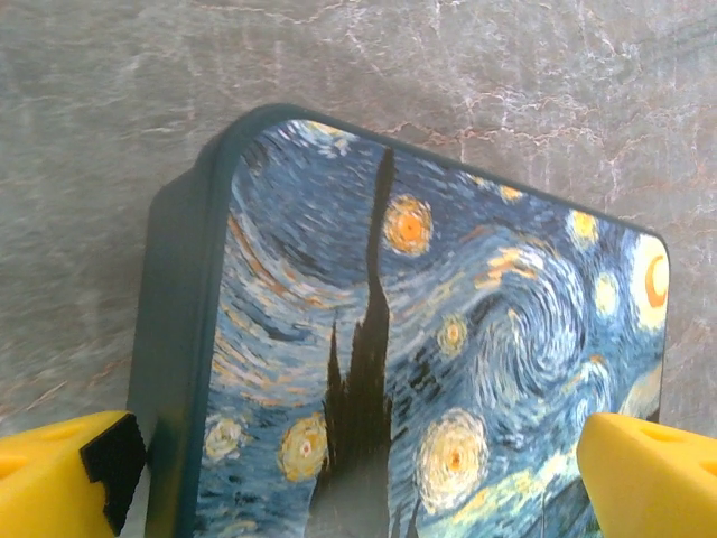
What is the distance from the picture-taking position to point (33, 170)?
115mm

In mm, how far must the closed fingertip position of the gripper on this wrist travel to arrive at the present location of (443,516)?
29

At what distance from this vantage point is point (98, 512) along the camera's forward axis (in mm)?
80

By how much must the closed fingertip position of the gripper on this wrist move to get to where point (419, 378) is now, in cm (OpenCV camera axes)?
(1.3, -1.1, 0.1)

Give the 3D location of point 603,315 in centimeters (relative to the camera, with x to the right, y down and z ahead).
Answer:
(7.8, 1.4, 13.7)

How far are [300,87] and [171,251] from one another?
0.298ft

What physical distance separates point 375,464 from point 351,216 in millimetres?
50

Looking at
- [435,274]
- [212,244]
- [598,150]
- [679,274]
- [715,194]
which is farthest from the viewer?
[715,194]

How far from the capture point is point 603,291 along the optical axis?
0.448ft

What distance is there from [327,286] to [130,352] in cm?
8.0

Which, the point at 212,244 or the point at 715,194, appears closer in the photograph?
the point at 212,244

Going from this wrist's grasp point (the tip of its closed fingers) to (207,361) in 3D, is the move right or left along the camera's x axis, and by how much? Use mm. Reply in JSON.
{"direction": "left", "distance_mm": 25}

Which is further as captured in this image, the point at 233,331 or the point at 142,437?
the point at 142,437

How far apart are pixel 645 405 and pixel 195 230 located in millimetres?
163

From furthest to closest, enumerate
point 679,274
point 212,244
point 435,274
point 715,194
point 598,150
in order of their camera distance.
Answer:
point 715,194 > point 679,274 > point 598,150 > point 435,274 > point 212,244

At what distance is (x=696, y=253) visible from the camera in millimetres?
376

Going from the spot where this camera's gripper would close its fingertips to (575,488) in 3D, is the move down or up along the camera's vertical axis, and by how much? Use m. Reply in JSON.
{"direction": "down", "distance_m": 0.030}

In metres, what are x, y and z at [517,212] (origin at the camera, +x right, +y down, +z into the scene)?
(0.041, -0.014, 0.110)

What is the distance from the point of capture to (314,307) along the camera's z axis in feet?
0.268

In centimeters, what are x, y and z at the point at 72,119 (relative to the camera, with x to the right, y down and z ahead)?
(-7.7, -4.1, 12.0)

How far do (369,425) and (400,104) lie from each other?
14.1cm

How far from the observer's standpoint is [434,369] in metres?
0.097

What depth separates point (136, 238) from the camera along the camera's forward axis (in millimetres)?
129

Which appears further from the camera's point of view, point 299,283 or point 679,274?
point 679,274

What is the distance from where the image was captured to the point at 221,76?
0.467 ft

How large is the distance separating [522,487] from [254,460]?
0.252 feet

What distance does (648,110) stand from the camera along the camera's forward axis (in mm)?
318
